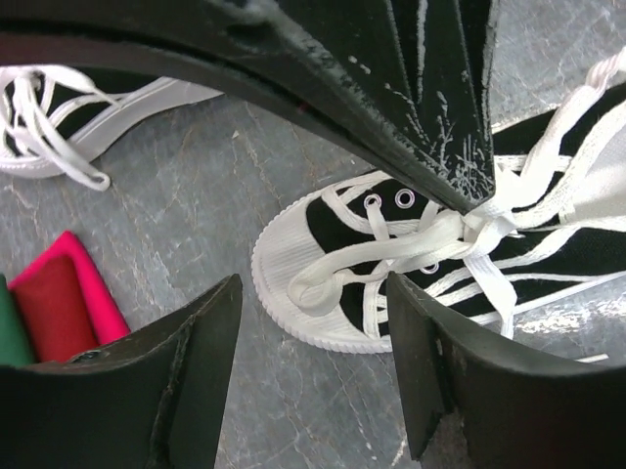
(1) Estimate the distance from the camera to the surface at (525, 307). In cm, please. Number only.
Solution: 16.9
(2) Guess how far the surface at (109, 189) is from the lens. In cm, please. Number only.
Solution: 29.4
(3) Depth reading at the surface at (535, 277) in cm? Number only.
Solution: 15.8
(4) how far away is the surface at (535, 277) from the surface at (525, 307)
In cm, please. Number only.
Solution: 1.9
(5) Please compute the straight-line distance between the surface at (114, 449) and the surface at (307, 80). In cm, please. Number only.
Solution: 7.1
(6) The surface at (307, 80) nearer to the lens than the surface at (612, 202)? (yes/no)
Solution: yes
